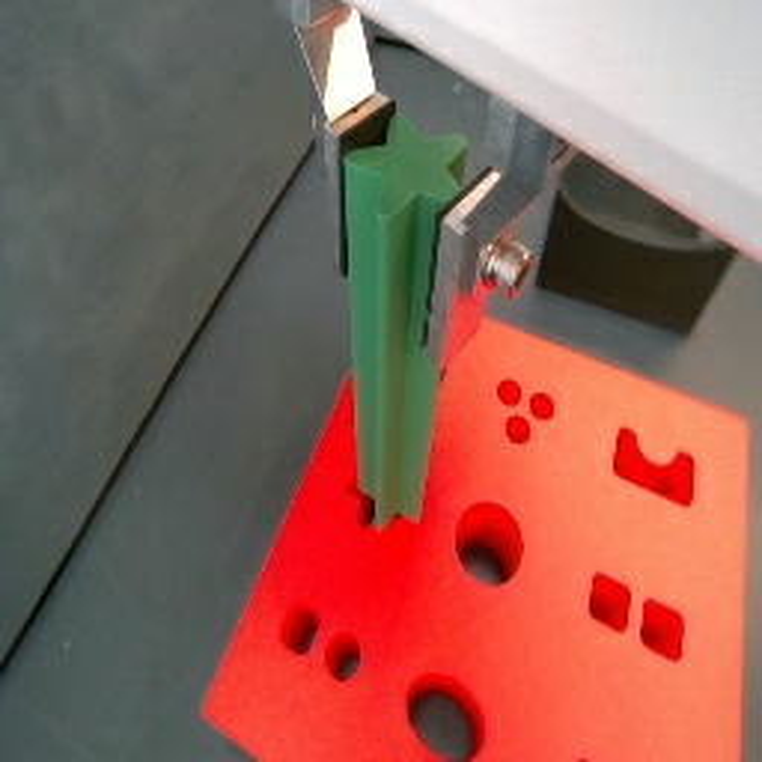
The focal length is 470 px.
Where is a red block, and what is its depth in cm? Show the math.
Location: (608, 629)
Edge pixels: (278, 541), (742, 541)
Size in pixels = 742 - 278 = 464 px
True size ≈ 24.3 cm
Depth = focal length · true size / size in pixels = 470 · 24.3 / 464 = 24.6 cm
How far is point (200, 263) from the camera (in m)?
0.39
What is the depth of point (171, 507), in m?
0.32
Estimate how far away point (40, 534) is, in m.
0.30
